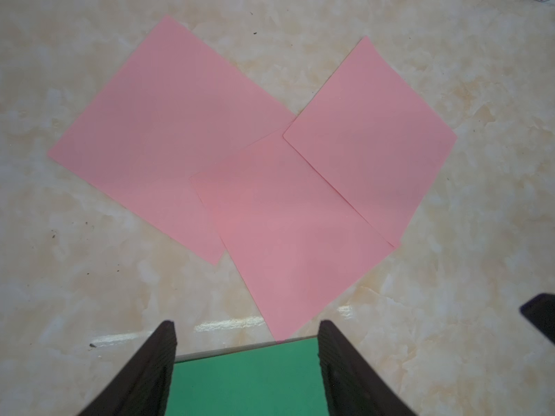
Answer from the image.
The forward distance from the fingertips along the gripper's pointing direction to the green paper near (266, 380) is 2.8 inches.
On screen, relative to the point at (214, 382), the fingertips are higher.
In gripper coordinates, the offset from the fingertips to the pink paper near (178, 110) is 2.9 inches to the left, 2.3 inches up and 8.0 inches forward.
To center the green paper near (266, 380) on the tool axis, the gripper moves 0.7 inches to the right and 6.6 inches down.
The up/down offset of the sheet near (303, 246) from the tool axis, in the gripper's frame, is 2.8 inches down.
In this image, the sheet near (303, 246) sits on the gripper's right.
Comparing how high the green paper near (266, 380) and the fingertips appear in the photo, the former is lower.
